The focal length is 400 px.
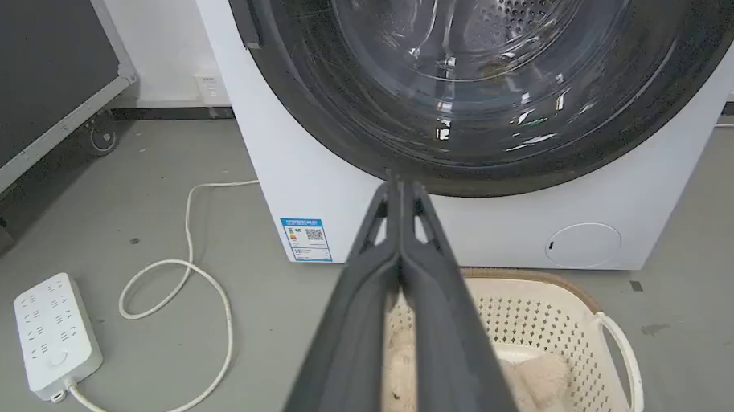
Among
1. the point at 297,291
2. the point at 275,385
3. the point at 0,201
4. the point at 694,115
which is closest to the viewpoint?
the point at 694,115

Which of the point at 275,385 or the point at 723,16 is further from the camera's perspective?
the point at 275,385

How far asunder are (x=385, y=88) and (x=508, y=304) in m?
0.335

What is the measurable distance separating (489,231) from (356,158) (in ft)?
0.819

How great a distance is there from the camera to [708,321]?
0.568m

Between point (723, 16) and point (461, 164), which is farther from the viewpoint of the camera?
point (461, 164)

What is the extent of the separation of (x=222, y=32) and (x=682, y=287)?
0.791 metres

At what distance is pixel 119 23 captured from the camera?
3.531 feet

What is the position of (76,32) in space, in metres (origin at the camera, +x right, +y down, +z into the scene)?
(-0.708, -0.424, 0.978)

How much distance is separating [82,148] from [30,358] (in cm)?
68.6

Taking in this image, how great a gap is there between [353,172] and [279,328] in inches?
11.77

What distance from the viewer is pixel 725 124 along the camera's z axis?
0.887 metres

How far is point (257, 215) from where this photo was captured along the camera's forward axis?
0.887 meters

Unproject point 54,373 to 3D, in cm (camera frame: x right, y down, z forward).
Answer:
(-47.1, 25.3, 64.9)

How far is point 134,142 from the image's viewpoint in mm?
1206

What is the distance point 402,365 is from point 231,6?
1.421 ft

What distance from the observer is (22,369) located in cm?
70.0

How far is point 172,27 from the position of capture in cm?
106.2

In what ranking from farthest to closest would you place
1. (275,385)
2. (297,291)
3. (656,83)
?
(297,291)
(275,385)
(656,83)

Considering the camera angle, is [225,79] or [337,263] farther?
[337,263]

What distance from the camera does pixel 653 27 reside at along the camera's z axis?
0.332 meters

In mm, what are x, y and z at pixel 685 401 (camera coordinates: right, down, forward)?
(432, 270, 501)

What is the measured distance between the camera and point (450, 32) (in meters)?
0.446
